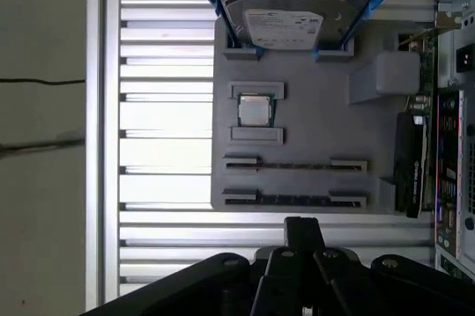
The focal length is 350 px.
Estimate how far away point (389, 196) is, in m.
0.337
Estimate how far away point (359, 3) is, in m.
0.233
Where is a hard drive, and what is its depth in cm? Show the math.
Location: (291, 9)
Opposite edges: (212, 4), (370, 12)
Apparent size = √((370 − 212)² + (12 − 4)²) = 158 px
Real size ≈ 11.1 cm
Depth = focal length × real size ÷ apparent size = 350 × 11.1 ÷ 158 = 24.6 cm
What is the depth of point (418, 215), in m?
0.298
